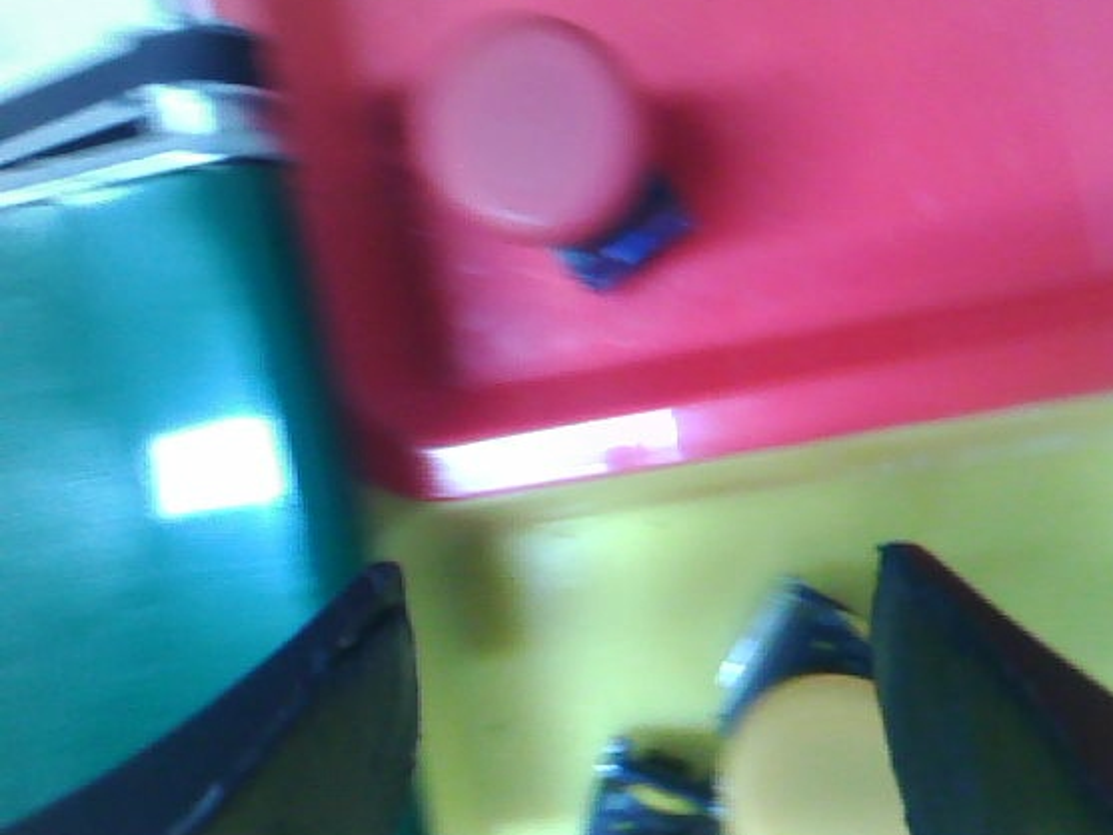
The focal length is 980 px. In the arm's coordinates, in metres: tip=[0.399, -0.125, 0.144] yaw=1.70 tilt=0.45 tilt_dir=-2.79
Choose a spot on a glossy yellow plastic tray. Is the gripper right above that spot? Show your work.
Glossy yellow plastic tray: pixel (580, 610)
Going straight down, the gripper lands at: (708, 532)
Offset right in the image ≈ -0.033 m
Offset up in the image ≈ -0.019 m
Image right, in the arm's axes = (cos(yaw), sin(yaw)) = (cos(1.70), sin(1.70)) = (-0.129, 0.992)
Image up, in the arm's axes = (-sin(yaw), cos(yaw)) = (-0.992, -0.129)
Move = offset right × image right + offset up × image up = -0.033 × (-0.129, 0.992) + (-0.019) × (-0.992, -0.129) = (0.023, -0.030) m
Target = tip + move = (0.399, -0.125) + (0.023, -0.030) = (0.422, -0.155) m
Length of the move = √(0.023² + (-0.030)²) = 0.038 m
Lined up (within 0.02 m)? 0.038 ≥ 0.02, so no
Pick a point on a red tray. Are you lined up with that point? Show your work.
Red tray: pixel (970, 140)
Going straight down, the gripper lands at: (708, 532)
Offset right in the image ≈ 0.063 m
Offset up in the image ≈ 0.091 m
Image right, in the arm's axes = (cos(yaw), sin(yaw)) = (cos(1.70), sin(1.70)) = (-0.129, 0.992)
Image up, in the arm's axes = (-sin(yaw), cos(yaw)) = (-0.992, -0.129)
Move = offset right × image right + offset up × image up = 0.063 × (-0.129, 0.992) + 0.091 × (-0.992, -0.129) = (-0.098, 0.051) m
Target = tip + move = (0.399, -0.125) + (-0.098, 0.051) = (0.301, -0.074) m
Length of the move = √((-0.098)² + 0.051²) = 0.110 m
Lined up (within 0.02 m)? 0.110 ≥ 0.02, so no
